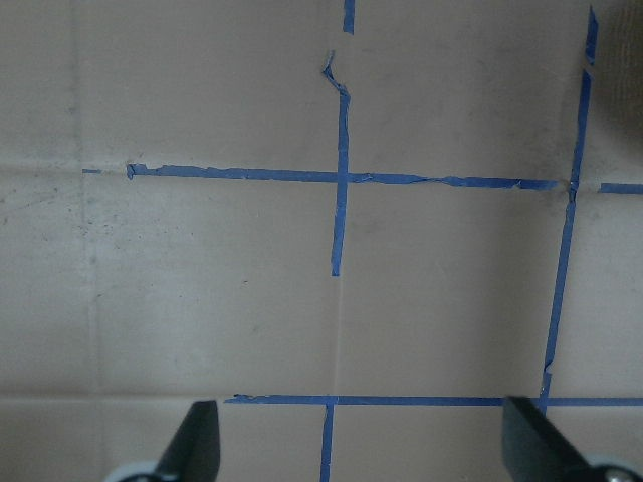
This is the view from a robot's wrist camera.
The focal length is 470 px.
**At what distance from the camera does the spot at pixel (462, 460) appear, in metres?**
0.528 m.

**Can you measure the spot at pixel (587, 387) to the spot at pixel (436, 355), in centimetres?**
17.8 cm.

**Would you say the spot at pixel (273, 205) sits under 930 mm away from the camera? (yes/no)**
Yes.

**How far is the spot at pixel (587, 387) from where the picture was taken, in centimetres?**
51.9 cm.

